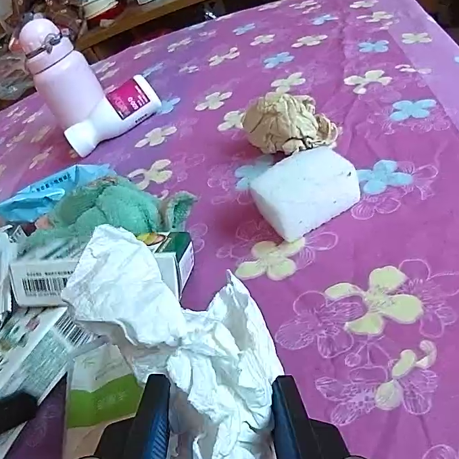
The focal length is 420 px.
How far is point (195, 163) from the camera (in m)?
0.35
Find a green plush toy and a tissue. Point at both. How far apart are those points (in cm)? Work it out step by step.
Green plush toy: pixel (113, 201), depth ≈ 26.6 cm
Tissue: pixel (218, 359), depth ≈ 11.4 cm
Gap across the image ≈ 10.0 cm
Depth gap = 26.6 − 11.4 = 15.2 cm
Straight-line distance = √(gap across the image² + depth gap²) = √(10.0² + 15.2²) = 18.2 cm
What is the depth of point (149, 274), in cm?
12.3
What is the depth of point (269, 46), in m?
0.47
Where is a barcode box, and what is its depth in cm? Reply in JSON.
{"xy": [41, 274], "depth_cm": 22.4}
